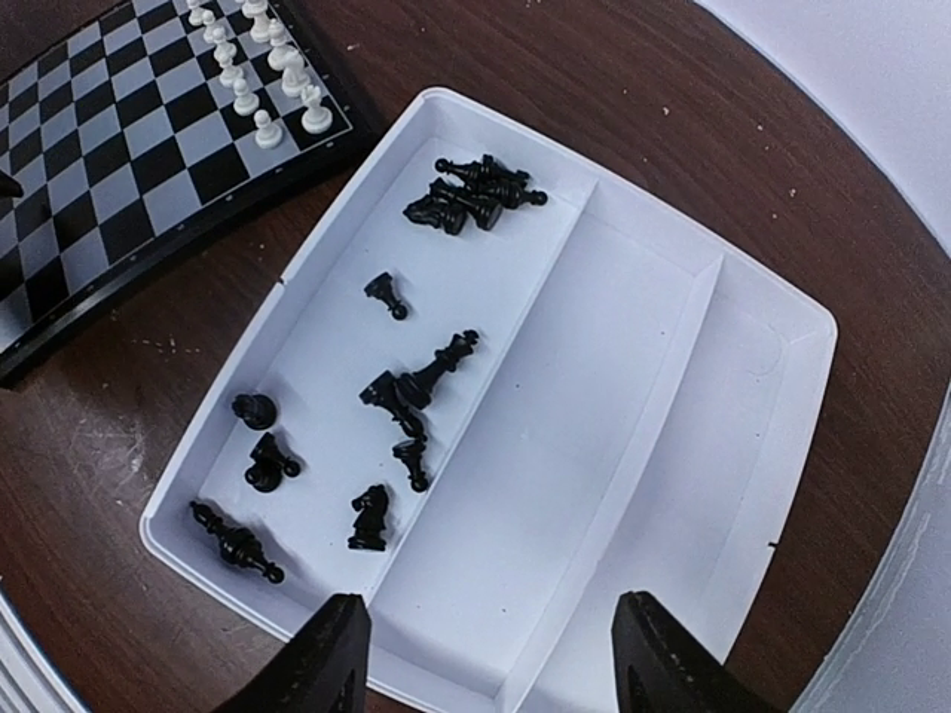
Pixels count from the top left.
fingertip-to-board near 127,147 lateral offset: left 226 mm
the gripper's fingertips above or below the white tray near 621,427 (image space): below
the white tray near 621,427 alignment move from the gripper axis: right 69 mm, then down 49 mm
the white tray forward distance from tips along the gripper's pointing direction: 153 mm
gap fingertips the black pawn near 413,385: 147 mm
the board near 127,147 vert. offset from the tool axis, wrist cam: up 107 mm
